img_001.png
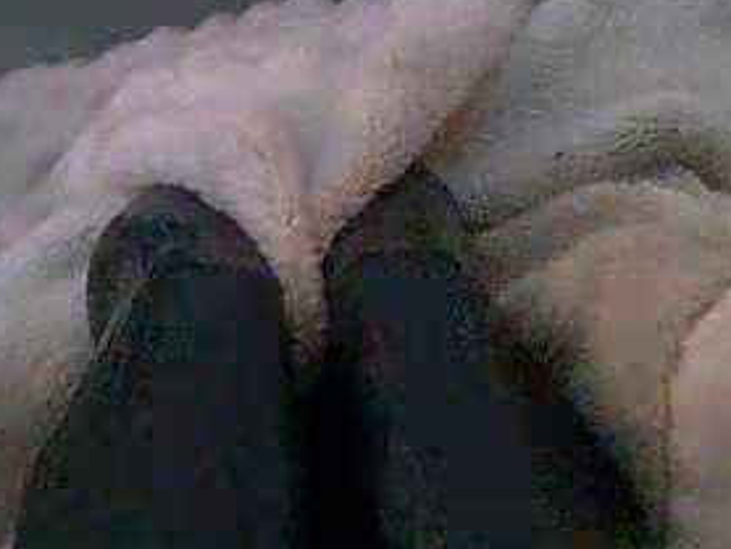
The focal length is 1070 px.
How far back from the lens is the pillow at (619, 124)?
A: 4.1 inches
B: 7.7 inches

A

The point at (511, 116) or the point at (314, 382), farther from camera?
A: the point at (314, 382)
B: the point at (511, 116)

B

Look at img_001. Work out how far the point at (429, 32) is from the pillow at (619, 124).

0.8 inches

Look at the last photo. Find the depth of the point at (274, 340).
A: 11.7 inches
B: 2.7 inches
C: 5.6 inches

B

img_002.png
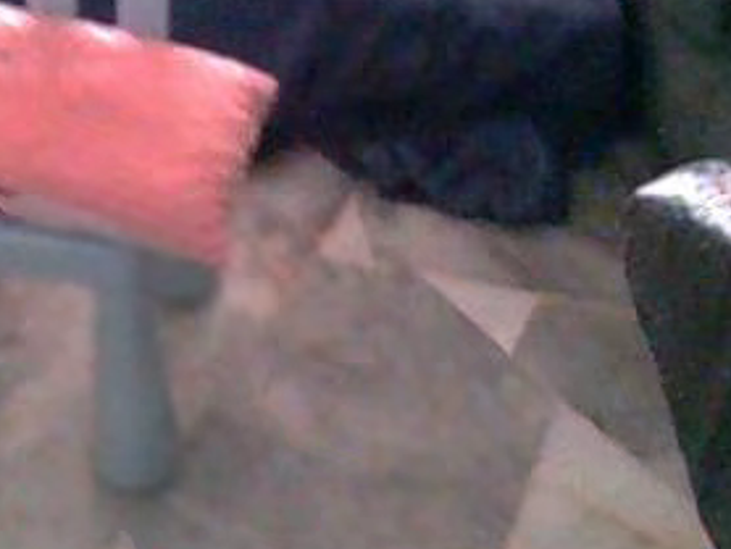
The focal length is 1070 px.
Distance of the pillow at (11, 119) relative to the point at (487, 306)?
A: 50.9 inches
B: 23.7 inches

B

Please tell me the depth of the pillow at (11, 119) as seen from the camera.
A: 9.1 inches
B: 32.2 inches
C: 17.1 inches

B

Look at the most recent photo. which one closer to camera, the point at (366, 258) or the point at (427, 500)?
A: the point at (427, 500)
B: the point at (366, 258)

A

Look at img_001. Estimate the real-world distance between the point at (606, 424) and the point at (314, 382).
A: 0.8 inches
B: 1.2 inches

A

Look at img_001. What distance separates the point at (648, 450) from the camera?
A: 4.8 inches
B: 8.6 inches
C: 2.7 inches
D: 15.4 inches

C

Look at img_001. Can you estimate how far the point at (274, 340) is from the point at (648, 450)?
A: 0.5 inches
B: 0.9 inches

B

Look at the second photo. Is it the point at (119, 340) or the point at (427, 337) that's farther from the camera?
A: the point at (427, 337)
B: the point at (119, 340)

A

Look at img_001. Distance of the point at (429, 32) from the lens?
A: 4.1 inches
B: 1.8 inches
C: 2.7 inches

A

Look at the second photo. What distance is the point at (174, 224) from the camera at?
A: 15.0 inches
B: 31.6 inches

B

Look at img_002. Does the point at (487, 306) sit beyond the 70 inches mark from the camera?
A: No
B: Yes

A

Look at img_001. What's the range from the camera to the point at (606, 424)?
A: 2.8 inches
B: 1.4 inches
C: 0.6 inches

A

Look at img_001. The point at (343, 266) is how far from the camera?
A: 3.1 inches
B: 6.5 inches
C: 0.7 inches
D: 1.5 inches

A

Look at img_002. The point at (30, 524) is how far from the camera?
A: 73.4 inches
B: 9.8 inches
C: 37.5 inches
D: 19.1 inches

C

